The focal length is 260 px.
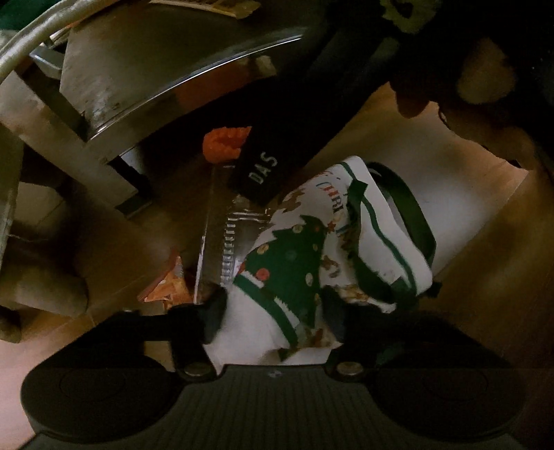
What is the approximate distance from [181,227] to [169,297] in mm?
69

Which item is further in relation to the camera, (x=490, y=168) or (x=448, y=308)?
(x=490, y=168)

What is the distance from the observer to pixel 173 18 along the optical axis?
15.3cm

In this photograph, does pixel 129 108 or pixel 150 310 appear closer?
pixel 129 108

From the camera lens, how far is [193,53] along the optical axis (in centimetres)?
13.7

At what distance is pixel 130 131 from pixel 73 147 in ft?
0.132

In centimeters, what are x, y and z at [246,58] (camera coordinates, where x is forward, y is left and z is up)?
(13.9, 1.8, 11.0)

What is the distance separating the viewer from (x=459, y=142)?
25.3 centimetres

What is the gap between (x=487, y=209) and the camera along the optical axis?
0.235 m

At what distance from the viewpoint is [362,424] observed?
3.9 cm

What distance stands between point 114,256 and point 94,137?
125mm

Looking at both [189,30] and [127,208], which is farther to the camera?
[127,208]

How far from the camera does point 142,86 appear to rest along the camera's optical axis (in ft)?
0.426

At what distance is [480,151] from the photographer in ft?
0.837

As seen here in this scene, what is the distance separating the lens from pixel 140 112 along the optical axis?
13.4 cm

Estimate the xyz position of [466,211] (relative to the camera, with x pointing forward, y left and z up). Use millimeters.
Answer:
(235, -220, 22)

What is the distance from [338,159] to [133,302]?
0.233m
